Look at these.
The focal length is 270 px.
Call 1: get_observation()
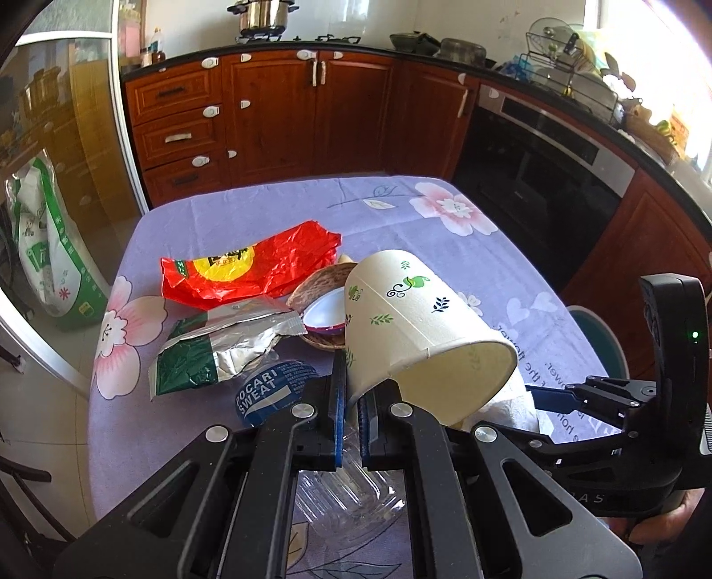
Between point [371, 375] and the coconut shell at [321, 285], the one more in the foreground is point [371, 375].
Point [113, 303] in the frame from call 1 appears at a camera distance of 9.3 inches.
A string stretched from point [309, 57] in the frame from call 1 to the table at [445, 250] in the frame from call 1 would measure 42.2 inches.
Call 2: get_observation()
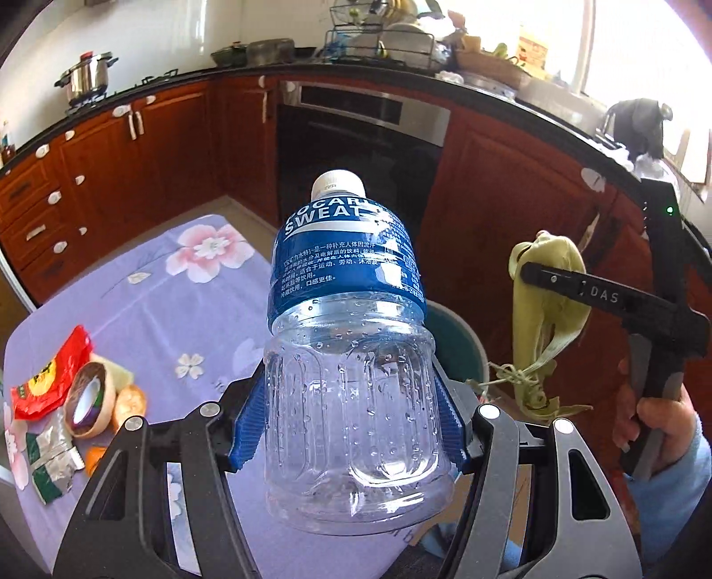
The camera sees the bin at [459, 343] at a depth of 17.2 inches.
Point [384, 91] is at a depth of 19.8 inches.
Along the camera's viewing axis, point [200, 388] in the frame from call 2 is 10.0 inches out.
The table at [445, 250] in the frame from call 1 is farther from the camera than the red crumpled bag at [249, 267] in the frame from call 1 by 2.6 inches.
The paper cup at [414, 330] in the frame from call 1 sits 3.8 inches from the camera.
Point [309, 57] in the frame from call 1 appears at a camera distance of 32.6 inches.
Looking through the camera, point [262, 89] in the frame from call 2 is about 29.0 inches away.
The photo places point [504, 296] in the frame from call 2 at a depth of 22.6 inches.
